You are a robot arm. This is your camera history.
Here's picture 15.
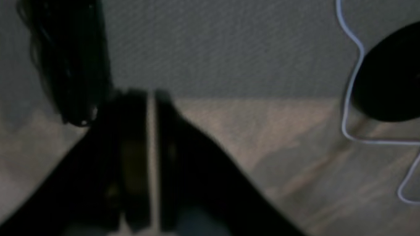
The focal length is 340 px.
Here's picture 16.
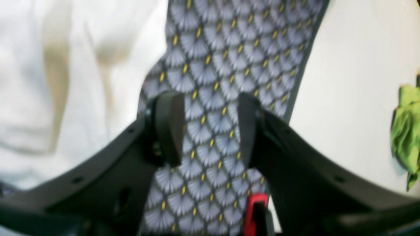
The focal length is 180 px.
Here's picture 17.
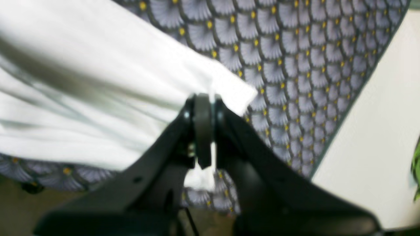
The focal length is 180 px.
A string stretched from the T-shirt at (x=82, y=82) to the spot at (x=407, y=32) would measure 49.2 centimetres.
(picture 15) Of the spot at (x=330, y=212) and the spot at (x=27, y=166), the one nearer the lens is the spot at (x=27, y=166).
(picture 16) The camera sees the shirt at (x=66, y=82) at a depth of 14.3 centimetres.
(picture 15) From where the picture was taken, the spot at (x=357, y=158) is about 81.6 centimetres away.
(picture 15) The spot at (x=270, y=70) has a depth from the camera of 64.0 centimetres.
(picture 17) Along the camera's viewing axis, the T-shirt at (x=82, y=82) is 14.1 centimetres out.
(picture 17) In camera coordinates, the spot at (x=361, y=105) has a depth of 30.8 centimetres.
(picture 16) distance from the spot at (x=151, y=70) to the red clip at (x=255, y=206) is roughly 21.5 centimetres
